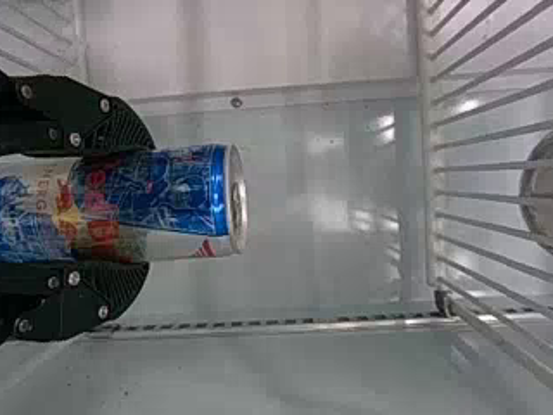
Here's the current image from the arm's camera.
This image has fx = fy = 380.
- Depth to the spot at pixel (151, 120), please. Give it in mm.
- 309 millimetres
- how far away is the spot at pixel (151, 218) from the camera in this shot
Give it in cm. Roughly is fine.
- 14 centimetres
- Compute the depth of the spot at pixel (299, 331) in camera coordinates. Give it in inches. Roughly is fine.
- 11 inches
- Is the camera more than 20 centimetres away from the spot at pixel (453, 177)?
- yes
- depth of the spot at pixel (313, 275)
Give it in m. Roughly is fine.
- 0.32 metres
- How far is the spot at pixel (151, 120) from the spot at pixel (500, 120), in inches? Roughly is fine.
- 11 inches
